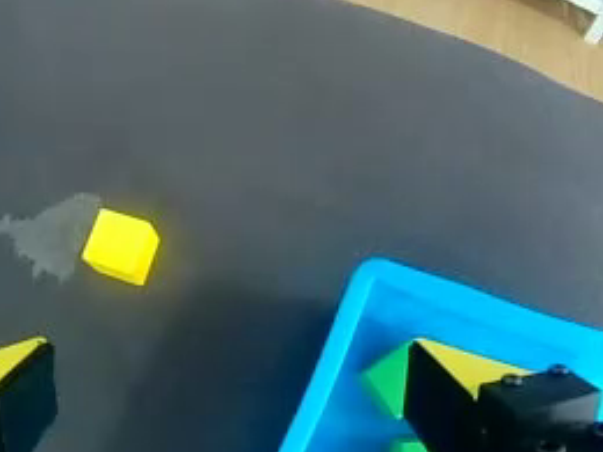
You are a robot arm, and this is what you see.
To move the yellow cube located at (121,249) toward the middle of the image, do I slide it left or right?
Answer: right
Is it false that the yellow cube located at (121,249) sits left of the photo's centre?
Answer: no
